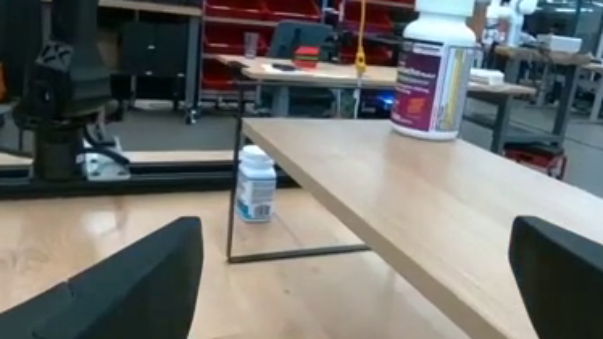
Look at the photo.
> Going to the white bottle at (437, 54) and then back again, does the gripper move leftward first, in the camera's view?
no
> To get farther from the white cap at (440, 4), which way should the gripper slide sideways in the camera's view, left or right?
left
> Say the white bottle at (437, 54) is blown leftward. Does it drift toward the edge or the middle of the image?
the middle
